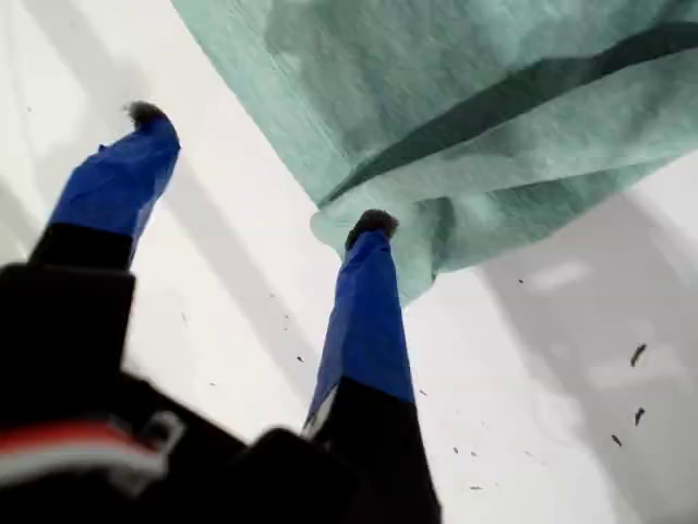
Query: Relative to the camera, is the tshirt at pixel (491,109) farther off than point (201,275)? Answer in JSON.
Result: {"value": false}
